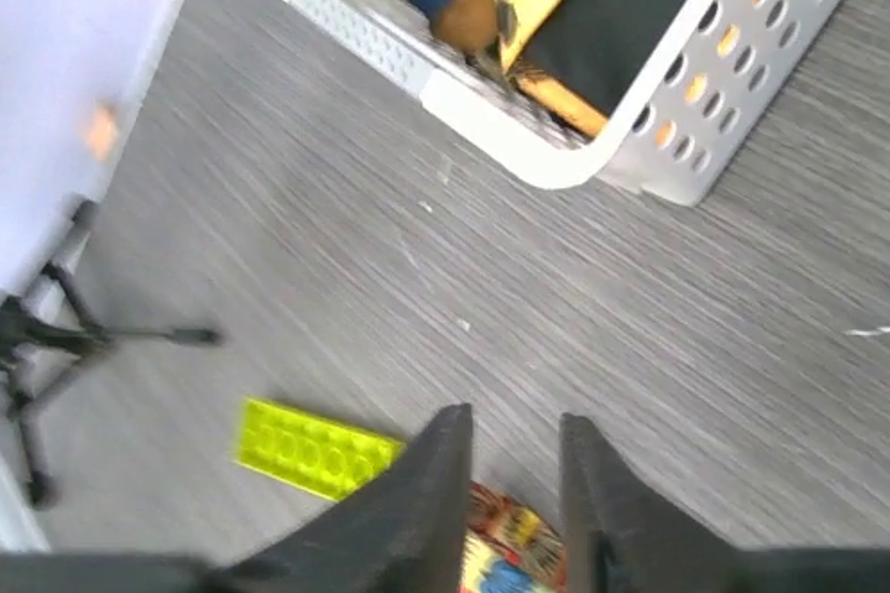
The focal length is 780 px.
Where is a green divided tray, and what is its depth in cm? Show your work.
Location: (319, 454)
Opposite edges: (304, 487), (325, 419)
Size in the image = √((325 − 304)² + (487 − 419)²) = 71 px
True size ≈ 3.3 cm
Depth = focal length × true size / size in the image = 780 × 3.3 / 71 = 36.3 cm
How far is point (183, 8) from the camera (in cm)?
44.8
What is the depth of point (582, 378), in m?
0.286
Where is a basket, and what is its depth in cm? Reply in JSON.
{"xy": [761, 0], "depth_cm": 20.8}
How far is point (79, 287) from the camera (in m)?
0.488
